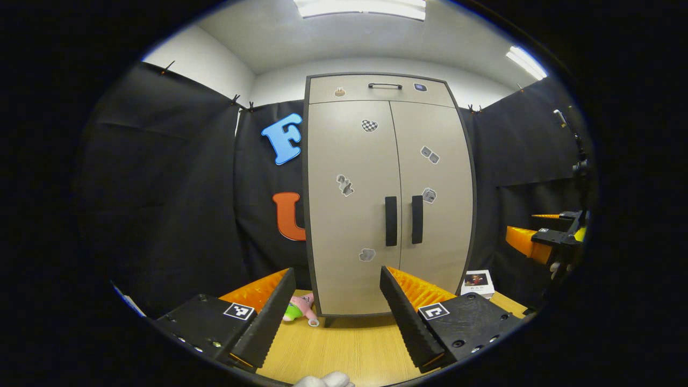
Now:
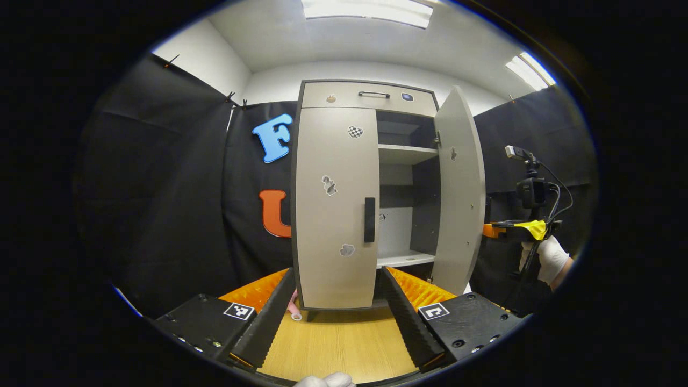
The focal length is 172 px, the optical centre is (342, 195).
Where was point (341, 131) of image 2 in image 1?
[354, 125]
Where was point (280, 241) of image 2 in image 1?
[295, 244]
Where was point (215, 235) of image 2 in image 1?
[229, 241]
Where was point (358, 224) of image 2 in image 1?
[379, 226]
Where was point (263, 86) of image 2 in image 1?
[269, 87]
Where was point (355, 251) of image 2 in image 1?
[376, 255]
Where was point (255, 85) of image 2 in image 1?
[260, 87]
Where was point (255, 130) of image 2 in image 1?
[263, 132]
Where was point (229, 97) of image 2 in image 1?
[234, 100]
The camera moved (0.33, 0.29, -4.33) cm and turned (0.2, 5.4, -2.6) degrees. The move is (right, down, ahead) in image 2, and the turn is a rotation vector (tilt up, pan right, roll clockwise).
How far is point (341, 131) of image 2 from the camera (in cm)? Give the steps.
Same point in image 1: (354, 125)
Lens distortion: too large to triangulate
Depth ≈ 48.9 cm
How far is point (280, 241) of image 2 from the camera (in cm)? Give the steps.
Same point in image 1: (295, 244)
Lens distortion: too large to triangulate
Depth ≈ 91.3 cm
